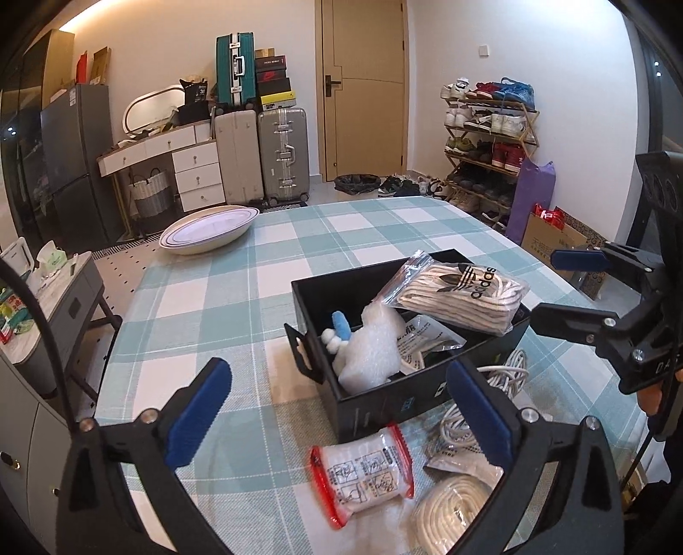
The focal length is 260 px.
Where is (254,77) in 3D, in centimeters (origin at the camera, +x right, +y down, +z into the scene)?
(-61.2, -146.6, 136.3)

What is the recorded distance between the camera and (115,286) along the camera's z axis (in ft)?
3.653

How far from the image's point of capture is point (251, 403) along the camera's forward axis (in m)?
0.201

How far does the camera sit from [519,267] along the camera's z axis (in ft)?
1.232

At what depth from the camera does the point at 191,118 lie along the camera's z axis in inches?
53.79

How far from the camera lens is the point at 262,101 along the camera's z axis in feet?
4.915

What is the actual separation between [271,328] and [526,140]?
5.441 ft

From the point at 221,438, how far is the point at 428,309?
0.658 feet

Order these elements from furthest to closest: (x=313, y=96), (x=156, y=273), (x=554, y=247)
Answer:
(x=313, y=96) → (x=554, y=247) → (x=156, y=273)

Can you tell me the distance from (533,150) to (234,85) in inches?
78.73

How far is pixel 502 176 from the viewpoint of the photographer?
4.564 feet

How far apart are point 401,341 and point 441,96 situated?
1.964m

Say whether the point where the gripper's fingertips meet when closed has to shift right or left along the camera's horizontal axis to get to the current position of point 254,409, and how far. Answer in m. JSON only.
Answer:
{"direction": "left", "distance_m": 0.073}

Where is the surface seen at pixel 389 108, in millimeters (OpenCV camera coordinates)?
(480, -1730, 2130)

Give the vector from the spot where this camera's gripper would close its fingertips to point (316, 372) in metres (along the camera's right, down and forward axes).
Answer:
(-0.017, 0.028, 0.048)

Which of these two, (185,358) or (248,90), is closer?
(185,358)

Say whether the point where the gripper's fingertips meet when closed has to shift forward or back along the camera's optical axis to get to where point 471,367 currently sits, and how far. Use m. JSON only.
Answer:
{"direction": "back", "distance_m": 0.036}

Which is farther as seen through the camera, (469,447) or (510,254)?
(510,254)

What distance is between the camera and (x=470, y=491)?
11.7 cm

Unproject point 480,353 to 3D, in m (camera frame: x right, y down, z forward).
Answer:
(0.102, 0.051, 0.167)

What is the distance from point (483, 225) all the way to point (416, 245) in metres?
0.218

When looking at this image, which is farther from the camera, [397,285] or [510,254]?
[510,254]

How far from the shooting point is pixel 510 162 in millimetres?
1161

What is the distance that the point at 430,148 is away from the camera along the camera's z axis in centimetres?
214.9

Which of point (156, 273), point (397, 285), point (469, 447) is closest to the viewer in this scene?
point (469, 447)

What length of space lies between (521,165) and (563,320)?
1.496 m

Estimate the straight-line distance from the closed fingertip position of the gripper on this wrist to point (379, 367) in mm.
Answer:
53
